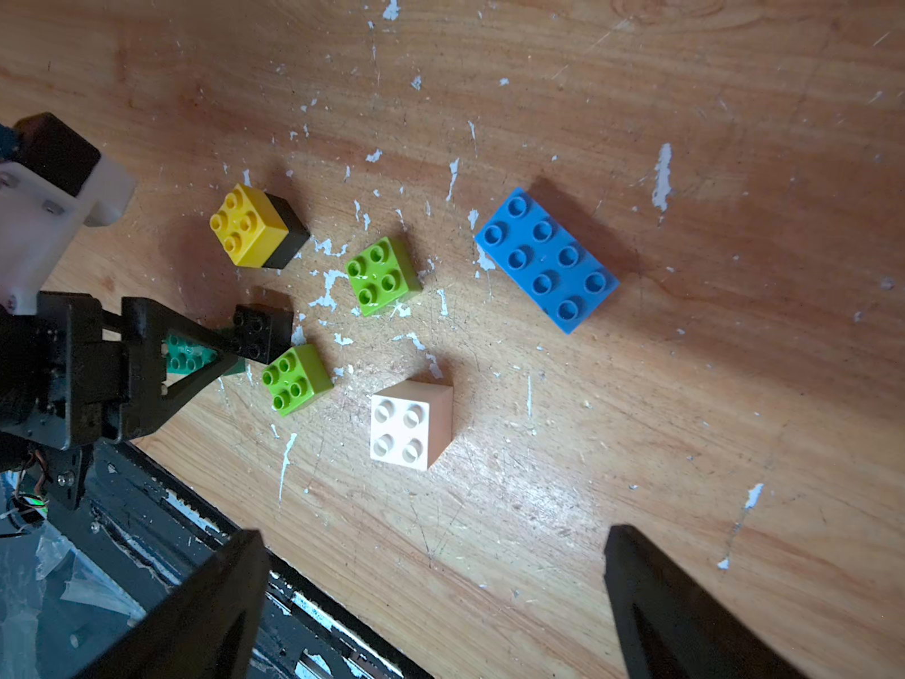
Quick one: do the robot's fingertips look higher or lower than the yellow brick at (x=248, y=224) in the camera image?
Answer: The robot's fingertips are lower in the camera image.
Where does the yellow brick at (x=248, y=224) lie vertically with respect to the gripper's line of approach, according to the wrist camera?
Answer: Moving 4.1 centimeters up aligns it.
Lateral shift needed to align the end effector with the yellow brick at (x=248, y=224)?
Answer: Best guess: 10.8 centimeters left.
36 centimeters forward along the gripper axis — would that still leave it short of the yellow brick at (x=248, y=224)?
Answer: nope
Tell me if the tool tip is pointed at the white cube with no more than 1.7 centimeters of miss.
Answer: nope
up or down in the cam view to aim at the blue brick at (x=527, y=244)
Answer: Go up to aim at the blue brick at (x=527, y=244).
